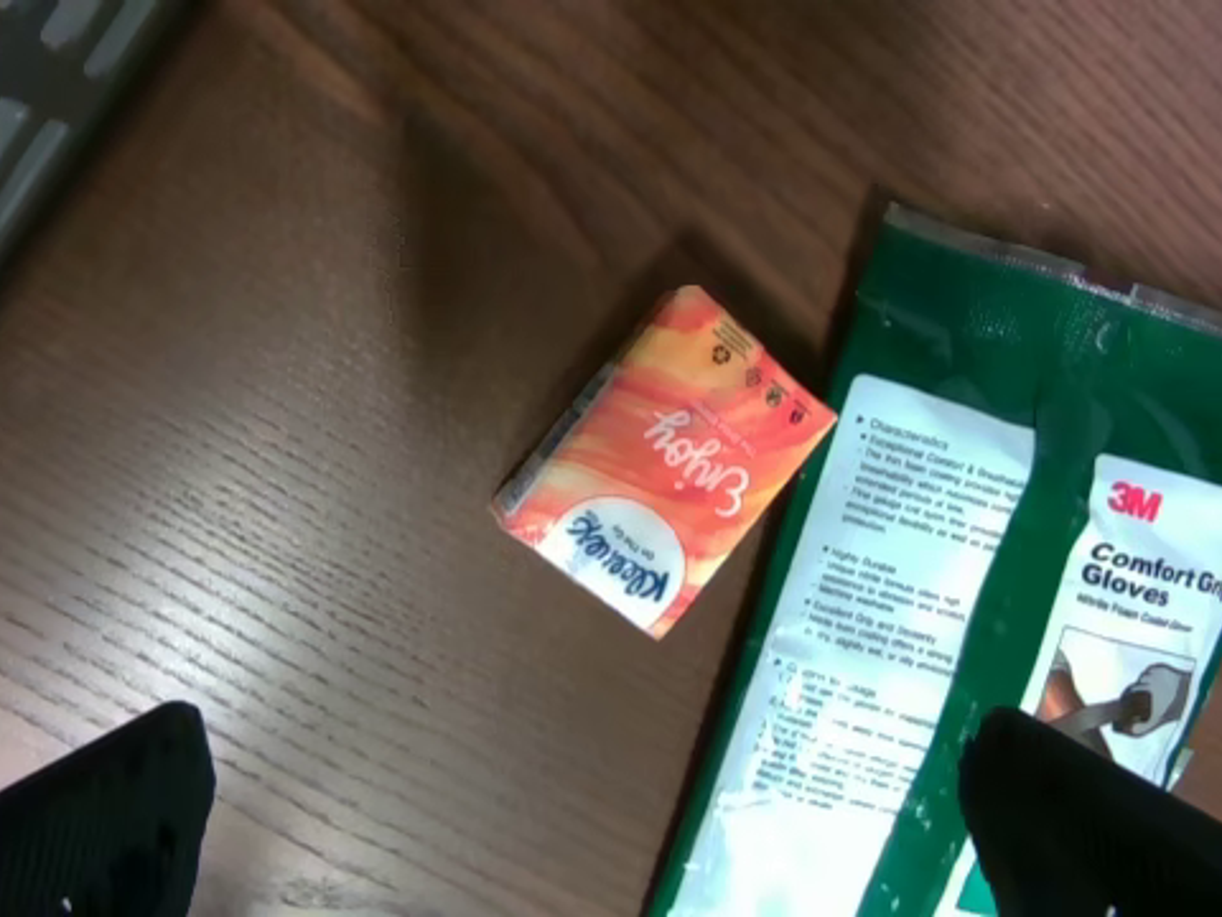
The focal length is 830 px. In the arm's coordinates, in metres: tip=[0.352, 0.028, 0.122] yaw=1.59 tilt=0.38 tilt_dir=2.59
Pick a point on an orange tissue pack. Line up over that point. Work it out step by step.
Orange tissue pack: pixel (665, 459)
Where the gripper would land: (470, 514)
Offset right in the image ~ 0.044 m
Offset up in the image ~ 0.019 m
Image right, in the arm's axes = (cos(yaw), sin(yaw)) = (cos(1.59), sin(1.59)) = (-0.019, 1.000)
Image up, in the arm's axes = (-sin(yaw), cos(yaw)) = (-1.000, -0.019)
Move = offset right * image right + offset up * image up = 0.044 * (-0.019, 1.000) + 0.019 * (-1.000, -0.019) = (-0.020, 0.044) m
Target = tip + move = (0.352, 0.028) + (-0.020, 0.044) = (0.332, 0.072) m
Distance to move = sqrt((-0.020)**2 + 0.044**2) = 0.048 m
Lined up before the move (within 0.02 m)? 0.048 >= 0.02, so no
